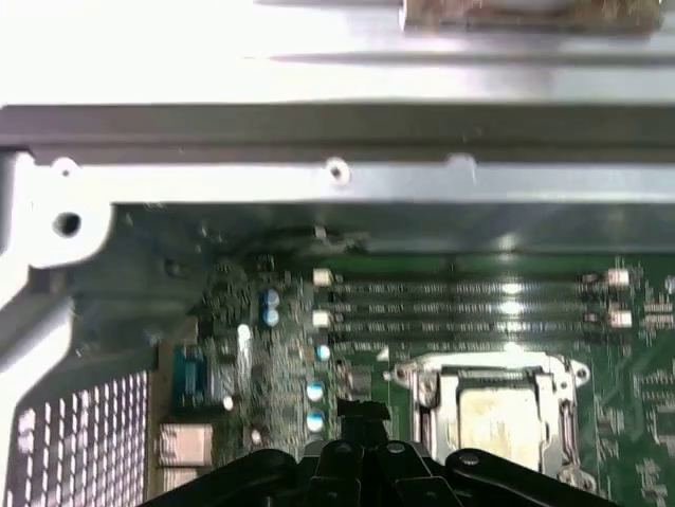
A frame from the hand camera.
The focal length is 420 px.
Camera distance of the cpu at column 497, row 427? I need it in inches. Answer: Roughly 8 inches.
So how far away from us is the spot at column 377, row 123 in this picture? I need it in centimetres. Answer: Maybe 8 centimetres.
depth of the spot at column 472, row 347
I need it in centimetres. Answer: 22 centimetres from the camera.
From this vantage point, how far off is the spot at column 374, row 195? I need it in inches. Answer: It's 3 inches away.
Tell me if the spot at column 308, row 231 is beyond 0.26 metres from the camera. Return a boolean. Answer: False
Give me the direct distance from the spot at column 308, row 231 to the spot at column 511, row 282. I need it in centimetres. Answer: About 12 centimetres, straight-line.
